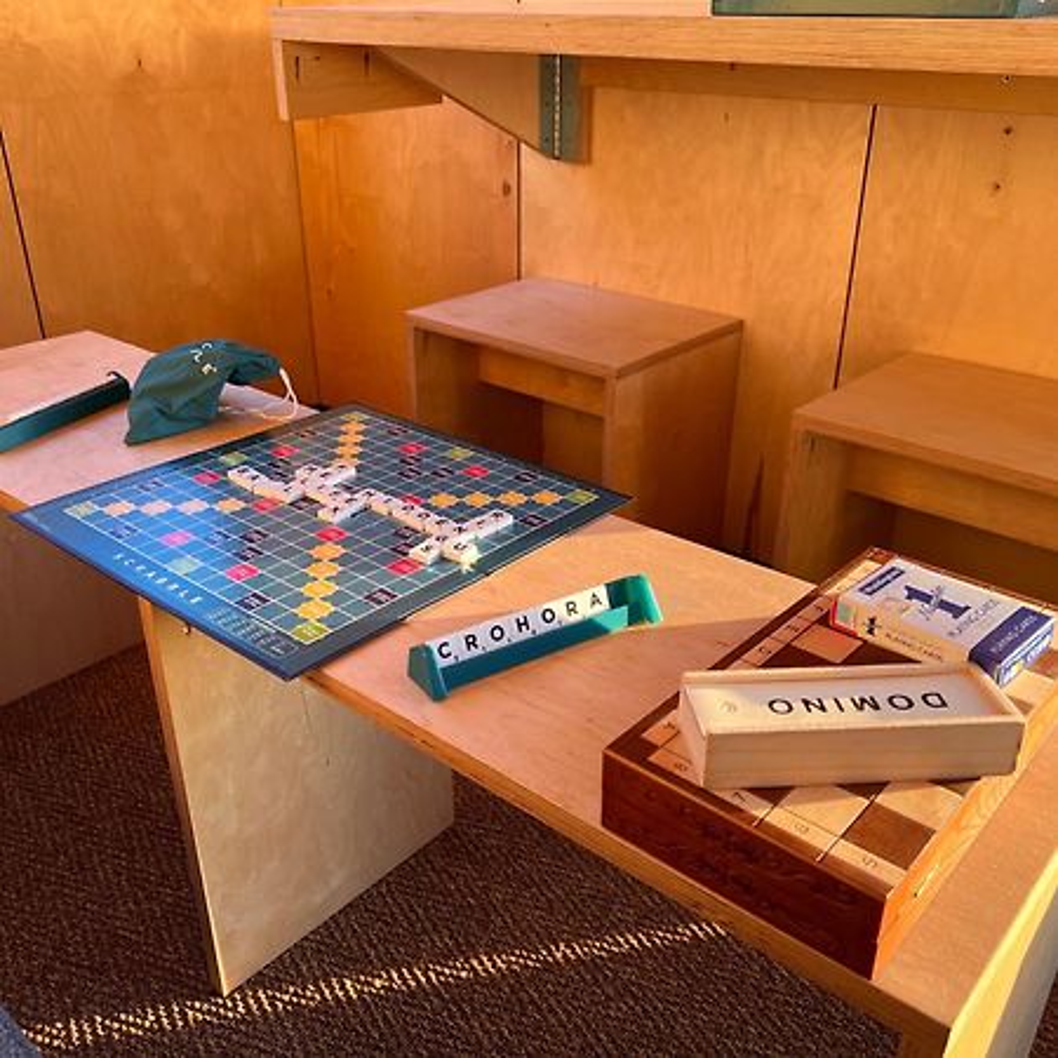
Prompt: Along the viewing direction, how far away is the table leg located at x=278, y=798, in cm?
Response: Approx. 138.7 cm.

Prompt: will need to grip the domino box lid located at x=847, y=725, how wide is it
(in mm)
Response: Approx. 62 mm.

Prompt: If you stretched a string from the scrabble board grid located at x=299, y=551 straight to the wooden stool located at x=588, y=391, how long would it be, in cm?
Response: Approx. 66.7 cm.

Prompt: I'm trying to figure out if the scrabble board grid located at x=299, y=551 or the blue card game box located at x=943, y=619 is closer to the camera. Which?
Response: The blue card game box.

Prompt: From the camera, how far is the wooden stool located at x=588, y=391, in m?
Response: Approx. 1.788 m.

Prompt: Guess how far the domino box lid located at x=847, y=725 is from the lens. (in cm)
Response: Approx. 89.7 cm.

